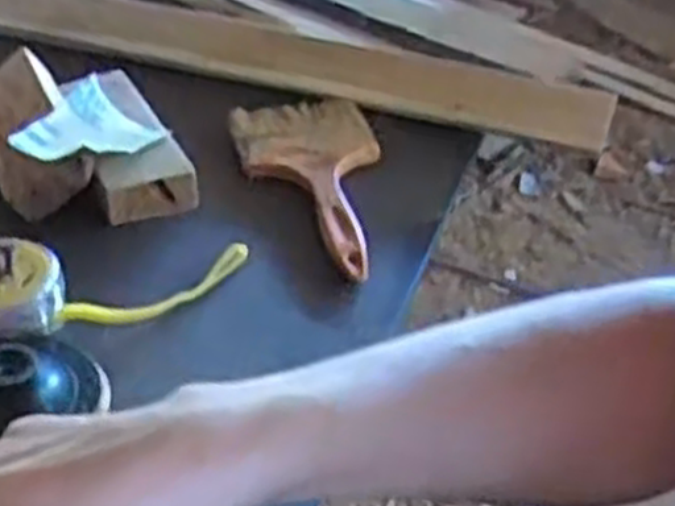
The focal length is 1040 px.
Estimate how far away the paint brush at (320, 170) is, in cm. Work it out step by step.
Opposite edges: (228, 117), (369, 265)
True span across the line of sight ≈ 13.1 cm
Apparent span = √((369 − 228)² + (265 − 117)²) = 204 px
Depth = focal length × true span / apparent span = 1040 × 13.1 / 204 = 66.8 cm
